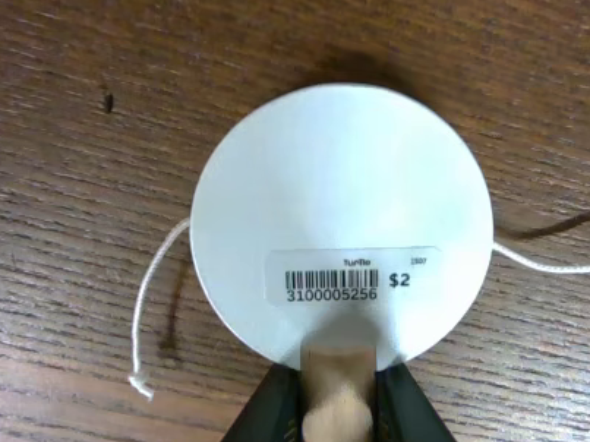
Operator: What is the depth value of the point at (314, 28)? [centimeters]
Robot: about 8.2 centimeters
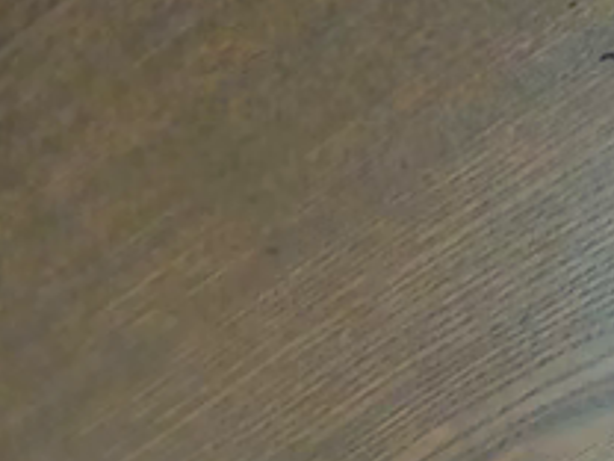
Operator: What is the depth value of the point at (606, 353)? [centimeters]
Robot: about 24.9 centimeters
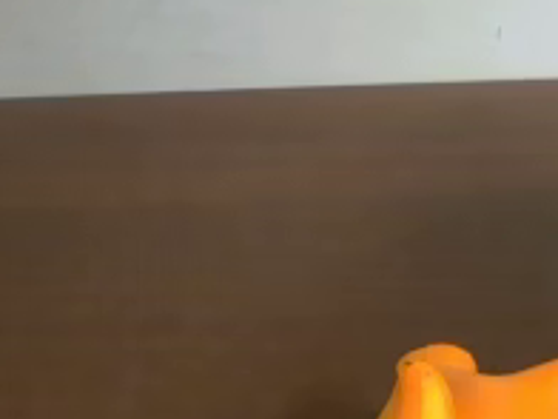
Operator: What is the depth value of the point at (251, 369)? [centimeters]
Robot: about 37.9 centimeters
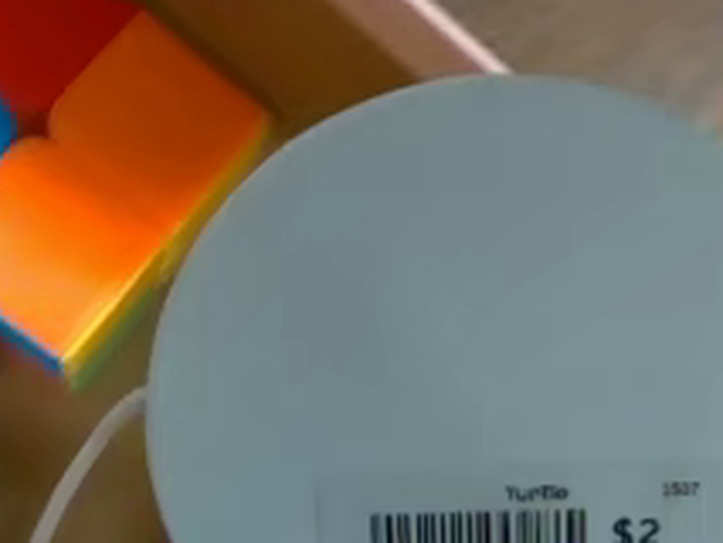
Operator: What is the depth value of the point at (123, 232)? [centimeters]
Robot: about 16.6 centimeters
